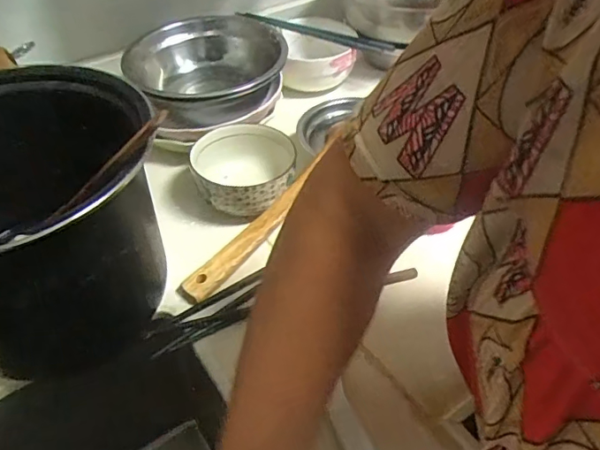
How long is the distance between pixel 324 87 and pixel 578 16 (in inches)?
20.57

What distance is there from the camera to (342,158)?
0.27 m

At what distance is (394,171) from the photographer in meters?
0.25

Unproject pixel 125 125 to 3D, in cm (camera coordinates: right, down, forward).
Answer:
(-14.2, -8.1, 40.7)

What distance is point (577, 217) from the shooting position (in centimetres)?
18.4

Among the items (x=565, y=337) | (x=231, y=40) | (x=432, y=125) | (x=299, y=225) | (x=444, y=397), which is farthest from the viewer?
(x=231, y=40)

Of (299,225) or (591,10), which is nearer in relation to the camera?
(591,10)

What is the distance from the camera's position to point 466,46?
21.0cm

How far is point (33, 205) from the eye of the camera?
17.62 inches

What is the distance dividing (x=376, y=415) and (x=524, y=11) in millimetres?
286

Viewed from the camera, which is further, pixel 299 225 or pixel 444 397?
pixel 444 397

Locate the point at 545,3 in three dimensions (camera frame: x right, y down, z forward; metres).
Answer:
(0.085, -0.077, 0.181)

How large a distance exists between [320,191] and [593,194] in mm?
135

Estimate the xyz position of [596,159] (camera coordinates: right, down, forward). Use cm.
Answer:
(9.7, -2.2, 17.3)

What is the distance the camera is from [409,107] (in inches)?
9.22

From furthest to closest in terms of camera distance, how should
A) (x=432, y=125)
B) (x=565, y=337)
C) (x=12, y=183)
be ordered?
(x=12, y=183) → (x=432, y=125) → (x=565, y=337)

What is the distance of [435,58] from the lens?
0.22 meters

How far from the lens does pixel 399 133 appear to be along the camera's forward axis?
240 millimetres

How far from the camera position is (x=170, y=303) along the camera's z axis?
0.44 metres

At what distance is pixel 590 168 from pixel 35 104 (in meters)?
0.39

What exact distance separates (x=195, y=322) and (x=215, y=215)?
0.480 ft

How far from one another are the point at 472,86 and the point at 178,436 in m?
0.48

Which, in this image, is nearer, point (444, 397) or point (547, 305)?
point (547, 305)
